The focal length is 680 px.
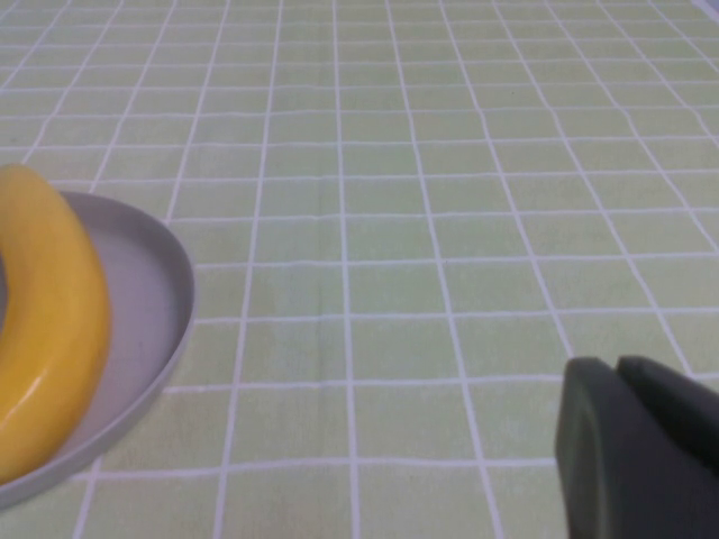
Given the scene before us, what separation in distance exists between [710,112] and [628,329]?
25.9 cm

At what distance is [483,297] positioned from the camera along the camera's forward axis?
349mm

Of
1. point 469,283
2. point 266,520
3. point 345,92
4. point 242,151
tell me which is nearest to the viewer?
point 266,520

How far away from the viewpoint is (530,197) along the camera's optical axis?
1.373 ft

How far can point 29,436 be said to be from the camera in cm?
25.0

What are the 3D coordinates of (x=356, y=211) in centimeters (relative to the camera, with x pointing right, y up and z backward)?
(0.0, 4.3, -40.2)

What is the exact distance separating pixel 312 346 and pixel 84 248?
0.11 m

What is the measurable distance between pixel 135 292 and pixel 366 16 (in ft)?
1.31

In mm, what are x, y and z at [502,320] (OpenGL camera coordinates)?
(72, -18, -337)

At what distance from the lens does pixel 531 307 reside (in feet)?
1.13

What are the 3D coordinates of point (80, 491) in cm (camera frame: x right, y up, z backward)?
(-10.5, -7.9, -26.2)

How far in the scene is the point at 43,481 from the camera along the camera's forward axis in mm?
255

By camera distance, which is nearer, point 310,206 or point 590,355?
point 590,355

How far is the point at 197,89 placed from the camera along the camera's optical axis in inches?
20.43

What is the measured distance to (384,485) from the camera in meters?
0.27

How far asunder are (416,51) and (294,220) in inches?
10.09

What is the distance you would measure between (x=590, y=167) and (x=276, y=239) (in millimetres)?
212

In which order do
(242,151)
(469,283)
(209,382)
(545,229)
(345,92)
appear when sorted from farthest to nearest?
(345,92) > (242,151) > (545,229) > (469,283) > (209,382)

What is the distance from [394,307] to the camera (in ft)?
1.12

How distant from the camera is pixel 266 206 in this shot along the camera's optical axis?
15.99 inches

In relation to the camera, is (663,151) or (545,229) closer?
(545,229)

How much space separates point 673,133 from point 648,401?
1.446 ft
